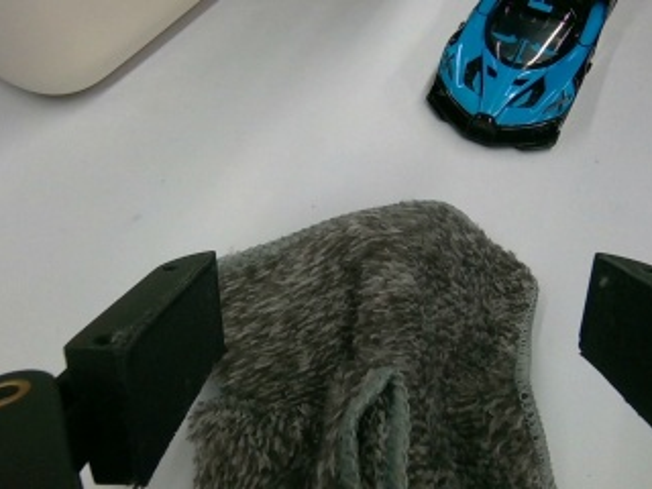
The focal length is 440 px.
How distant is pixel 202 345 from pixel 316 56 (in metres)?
0.21

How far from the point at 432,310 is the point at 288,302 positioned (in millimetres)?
48

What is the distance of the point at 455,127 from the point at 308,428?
16.0 centimetres

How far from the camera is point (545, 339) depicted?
165mm

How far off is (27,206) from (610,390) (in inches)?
10.36

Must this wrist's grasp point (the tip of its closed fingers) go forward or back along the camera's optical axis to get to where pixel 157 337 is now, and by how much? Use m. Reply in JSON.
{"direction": "back", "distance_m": 0.038}

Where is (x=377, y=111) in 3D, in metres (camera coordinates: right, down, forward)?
(0.027, -0.069, 0.228)

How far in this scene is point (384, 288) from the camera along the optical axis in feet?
0.41

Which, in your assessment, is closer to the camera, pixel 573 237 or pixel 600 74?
pixel 573 237

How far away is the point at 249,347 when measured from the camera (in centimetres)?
14.8

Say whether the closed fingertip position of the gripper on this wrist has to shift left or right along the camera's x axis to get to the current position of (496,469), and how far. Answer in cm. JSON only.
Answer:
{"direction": "right", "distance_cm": 3.1}

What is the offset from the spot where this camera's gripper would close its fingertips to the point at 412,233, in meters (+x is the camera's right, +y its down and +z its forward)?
(0.008, -0.011, 0.026)

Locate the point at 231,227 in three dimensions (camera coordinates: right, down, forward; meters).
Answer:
(-0.042, -0.008, 0.203)

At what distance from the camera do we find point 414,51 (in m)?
0.24

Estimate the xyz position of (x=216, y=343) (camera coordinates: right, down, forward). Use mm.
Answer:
(-23, 21, 96)

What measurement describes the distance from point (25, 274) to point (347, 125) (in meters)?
0.16

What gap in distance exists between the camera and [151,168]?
223 millimetres

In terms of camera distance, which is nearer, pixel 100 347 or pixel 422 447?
pixel 100 347

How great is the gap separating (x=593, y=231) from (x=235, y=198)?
16.2cm

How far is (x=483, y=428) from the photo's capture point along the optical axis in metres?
0.13

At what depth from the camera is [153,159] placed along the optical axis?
0.23 m

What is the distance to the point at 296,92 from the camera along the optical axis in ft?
0.78

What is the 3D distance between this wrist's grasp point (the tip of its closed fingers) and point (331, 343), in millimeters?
43

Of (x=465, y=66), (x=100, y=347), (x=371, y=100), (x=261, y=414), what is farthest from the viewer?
(x=371, y=100)

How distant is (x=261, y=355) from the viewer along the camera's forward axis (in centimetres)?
14.5

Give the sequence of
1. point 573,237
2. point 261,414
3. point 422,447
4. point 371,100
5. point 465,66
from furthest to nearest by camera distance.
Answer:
point 371,100
point 465,66
point 573,237
point 261,414
point 422,447
